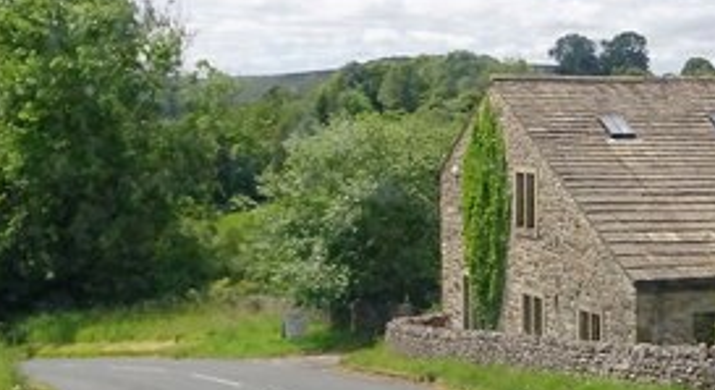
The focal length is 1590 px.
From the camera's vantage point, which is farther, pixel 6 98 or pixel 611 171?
pixel 6 98

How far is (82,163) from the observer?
66484 mm

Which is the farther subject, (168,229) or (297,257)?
(168,229)

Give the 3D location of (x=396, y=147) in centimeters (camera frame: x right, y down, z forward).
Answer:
(132, -158, 5312)

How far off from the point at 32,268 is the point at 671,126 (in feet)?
116

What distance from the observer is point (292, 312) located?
56455 mm

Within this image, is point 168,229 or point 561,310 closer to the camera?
point 561,310

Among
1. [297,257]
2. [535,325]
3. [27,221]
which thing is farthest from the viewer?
[27,221]

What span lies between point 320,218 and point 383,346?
895 cm

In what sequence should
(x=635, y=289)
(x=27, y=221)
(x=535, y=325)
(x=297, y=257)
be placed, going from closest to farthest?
(x=635, y=289)
(x=535, y=325)
(x=297, y=257)
(x=27, y=221)

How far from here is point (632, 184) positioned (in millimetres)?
34944

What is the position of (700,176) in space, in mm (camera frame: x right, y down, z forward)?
(7708, -412, 35593)

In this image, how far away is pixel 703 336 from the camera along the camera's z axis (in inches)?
1220

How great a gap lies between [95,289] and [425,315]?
24711 mm

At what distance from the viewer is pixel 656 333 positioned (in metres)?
30.8

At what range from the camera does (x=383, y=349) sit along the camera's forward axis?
44.3m

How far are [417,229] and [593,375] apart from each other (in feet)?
77.2

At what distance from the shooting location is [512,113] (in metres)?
38.6

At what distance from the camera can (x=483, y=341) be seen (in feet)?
114

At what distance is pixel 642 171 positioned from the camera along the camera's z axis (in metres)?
35.7

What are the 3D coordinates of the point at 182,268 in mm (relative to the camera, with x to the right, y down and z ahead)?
(-7676, 3207, 69413)

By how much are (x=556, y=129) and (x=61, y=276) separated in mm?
34931

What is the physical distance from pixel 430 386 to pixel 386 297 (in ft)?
56.0
